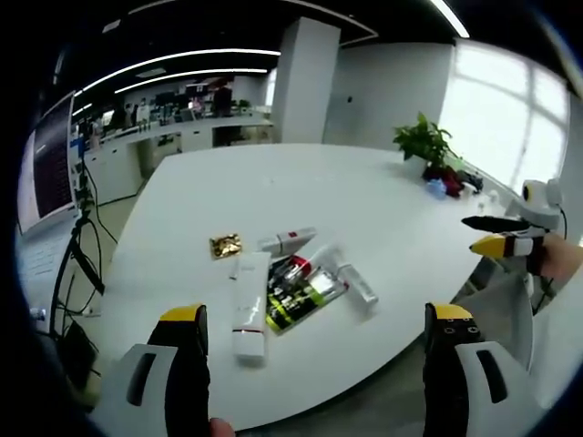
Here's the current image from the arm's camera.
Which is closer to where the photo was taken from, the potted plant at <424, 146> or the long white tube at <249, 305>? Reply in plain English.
It's the long white tube.

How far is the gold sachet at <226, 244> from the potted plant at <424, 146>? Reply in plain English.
Looks like 989 mm.

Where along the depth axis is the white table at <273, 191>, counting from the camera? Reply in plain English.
Approximately 577 mm.

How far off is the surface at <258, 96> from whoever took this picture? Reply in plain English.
Maybe 4907 mm.

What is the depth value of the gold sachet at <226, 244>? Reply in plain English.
I'd say 363 mm.

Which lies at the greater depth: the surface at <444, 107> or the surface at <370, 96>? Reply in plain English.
The surface at <370, 96> sits farther back.

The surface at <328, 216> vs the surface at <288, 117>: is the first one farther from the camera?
No.

